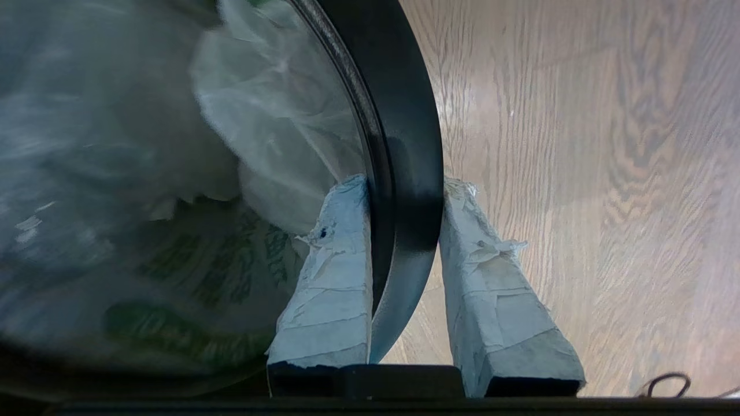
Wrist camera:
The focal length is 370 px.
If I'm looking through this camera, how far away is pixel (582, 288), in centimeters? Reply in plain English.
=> From the lens, pixel (582, 288) is about 70.5 cm away.
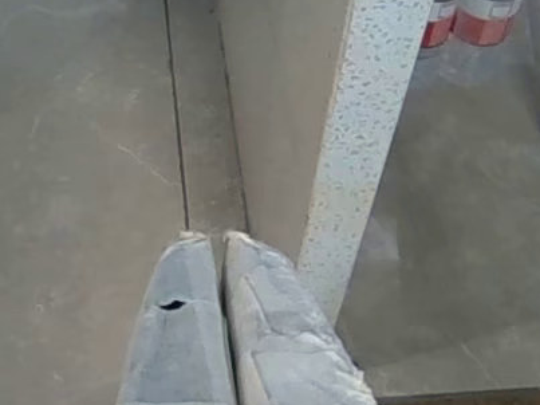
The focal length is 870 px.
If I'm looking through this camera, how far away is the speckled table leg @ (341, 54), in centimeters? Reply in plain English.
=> From the lens, the speckled table leg @ (341, 54) is about 47.3 cm away.
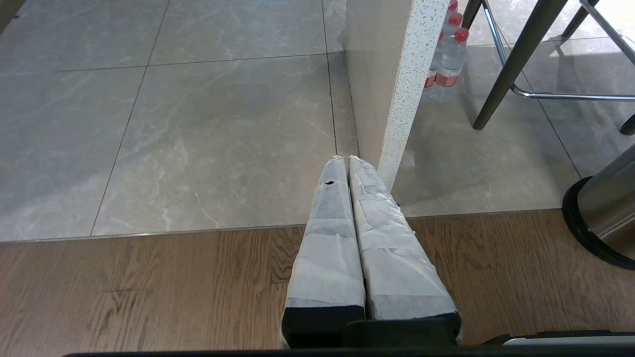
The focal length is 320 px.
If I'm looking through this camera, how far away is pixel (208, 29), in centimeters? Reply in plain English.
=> From the lens, pixel (208, 29) is about 119.0 cm away.
